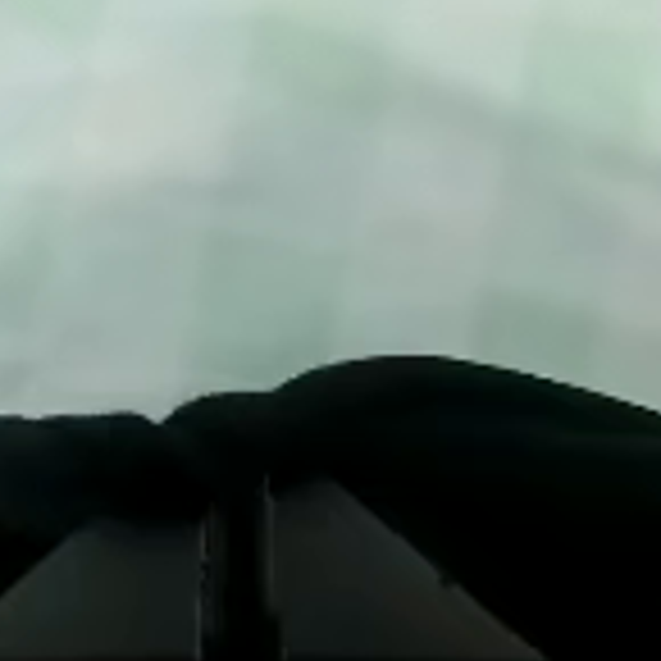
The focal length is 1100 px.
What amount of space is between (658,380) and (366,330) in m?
0.090

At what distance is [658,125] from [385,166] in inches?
3.33

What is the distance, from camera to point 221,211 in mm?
288

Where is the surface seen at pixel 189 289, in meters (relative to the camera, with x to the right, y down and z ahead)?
(-0.037, -0.011, 0.286)

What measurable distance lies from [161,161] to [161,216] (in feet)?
0.047

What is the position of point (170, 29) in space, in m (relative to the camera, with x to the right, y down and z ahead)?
(-0.042, -0.079, 0.283)

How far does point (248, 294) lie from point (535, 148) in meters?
0.093

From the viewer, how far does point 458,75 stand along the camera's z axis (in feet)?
1.004

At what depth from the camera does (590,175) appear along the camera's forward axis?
1.041 ft

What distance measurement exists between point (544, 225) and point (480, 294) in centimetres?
2.7

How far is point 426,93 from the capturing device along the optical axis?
0.996ft

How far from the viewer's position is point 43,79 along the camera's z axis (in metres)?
0.274

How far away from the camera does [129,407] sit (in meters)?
0.283

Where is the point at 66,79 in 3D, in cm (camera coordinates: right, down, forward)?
(-6.8, -6.4, 27.5)

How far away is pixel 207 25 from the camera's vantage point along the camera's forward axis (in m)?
0.285

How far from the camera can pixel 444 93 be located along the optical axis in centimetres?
30.5

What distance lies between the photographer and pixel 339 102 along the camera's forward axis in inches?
11.67

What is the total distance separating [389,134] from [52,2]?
0.096 metres
